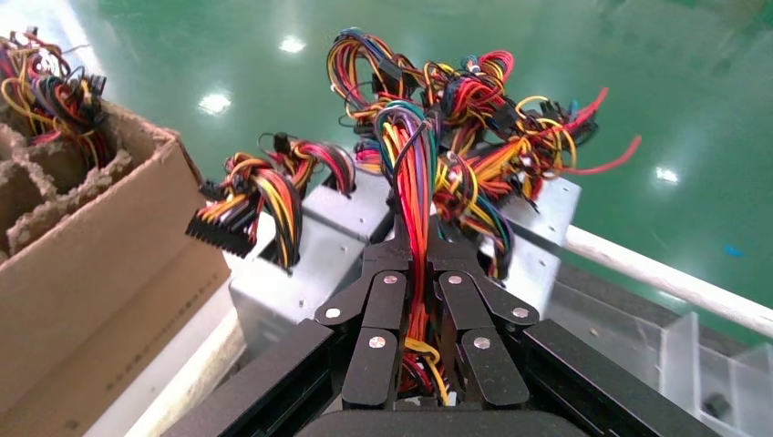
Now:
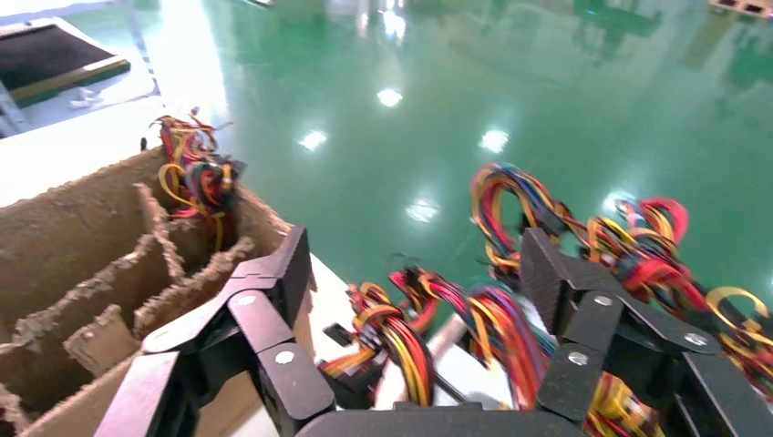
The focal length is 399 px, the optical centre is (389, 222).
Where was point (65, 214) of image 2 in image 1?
out of view
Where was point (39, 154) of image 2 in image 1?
out of view
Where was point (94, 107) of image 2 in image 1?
out of view
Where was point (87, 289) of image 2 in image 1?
out of view
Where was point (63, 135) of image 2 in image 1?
out of view
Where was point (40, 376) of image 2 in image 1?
out of view
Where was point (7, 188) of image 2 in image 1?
out of view
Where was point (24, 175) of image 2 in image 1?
out of view
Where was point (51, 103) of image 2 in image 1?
out of view
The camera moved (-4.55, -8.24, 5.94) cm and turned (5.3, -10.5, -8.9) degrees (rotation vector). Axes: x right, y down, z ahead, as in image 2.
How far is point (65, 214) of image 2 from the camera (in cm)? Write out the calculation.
Match in image 1: out of view, so can't triangulate
Depth by eye ≈ 46.3 cm
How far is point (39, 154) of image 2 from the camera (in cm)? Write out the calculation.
Match in image 1: out of view, so can't triangulate
Depth by eye ≈ 91.0 cm
